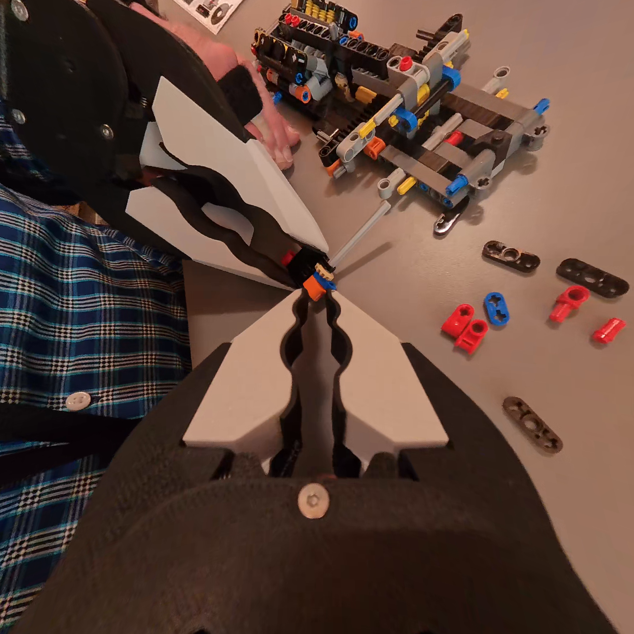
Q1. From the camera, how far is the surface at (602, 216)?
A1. 0.115 m.

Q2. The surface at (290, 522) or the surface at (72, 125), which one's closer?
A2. The surface at (290, 522).

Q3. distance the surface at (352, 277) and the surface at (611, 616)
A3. 0.163 m.

